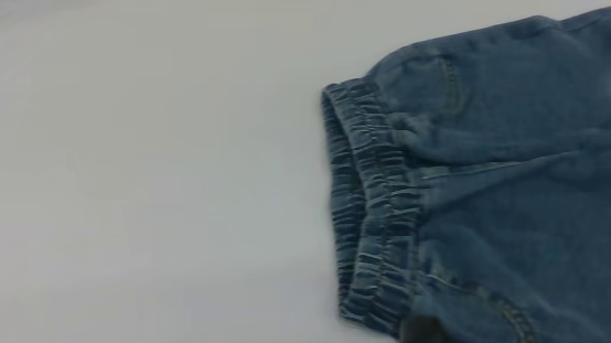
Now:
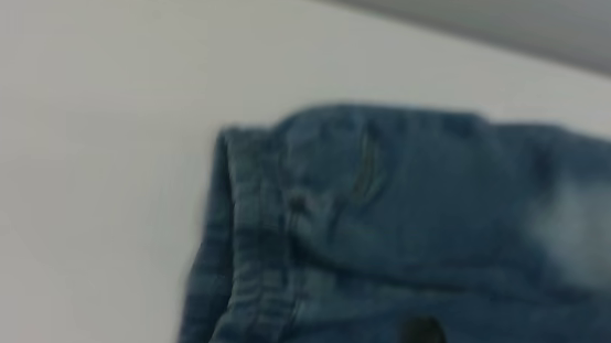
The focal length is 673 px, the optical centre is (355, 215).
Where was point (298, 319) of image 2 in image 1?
[426, 205]
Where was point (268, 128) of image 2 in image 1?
[359, 79]
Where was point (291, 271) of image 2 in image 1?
[410, 173]
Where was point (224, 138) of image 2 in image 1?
[326, 93]
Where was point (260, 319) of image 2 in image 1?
[395, 212]
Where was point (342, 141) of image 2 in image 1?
[423, 71]
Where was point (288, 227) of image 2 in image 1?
[397, 141]
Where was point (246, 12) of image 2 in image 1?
[315, 0]
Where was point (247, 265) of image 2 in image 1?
[372, 176]
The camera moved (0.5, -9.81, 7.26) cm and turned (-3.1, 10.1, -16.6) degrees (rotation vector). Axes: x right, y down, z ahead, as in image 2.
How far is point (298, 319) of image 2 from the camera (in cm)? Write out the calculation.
Same point in image 1: (426, 205)
Lens distortion: small
Without the rotation = (426, 205) rotated by (3.1, -10.1, 16.6) degrees = (314, 173)
Disparity in y = 173 - 319 = -146 px
Pixels from centre = 173 - 215 = -42 px
Depth = (focal length · move down - pixels from centre · move ahead) / disparity = (673 · (-9.81) - (-42) · 7.26) / (-146) = (-6602.13 - (-304.92)) / (-146) = -6297.21 / (-146) = 43.1 cm
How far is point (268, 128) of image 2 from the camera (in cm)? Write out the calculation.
Same point in image 1: (359, 79)
Lens distortion: small
Without the rotation = (359, 79) rotated by (3.1, -10.1, 16.6) degrees = (285, 29)
Disparity in y = 29 - 128 = -99 px
Pixels from centre = 29 - 215 = -186 px
Depth = (focal length · move down - pixels from centre · move ahead) / disparity = (673 · (-9.81) - (-186) · 7.26) / (-99) = (-6602.13 - (-1350.36)) / (-99) = -5251.77 / (-99) = 53.0 cm
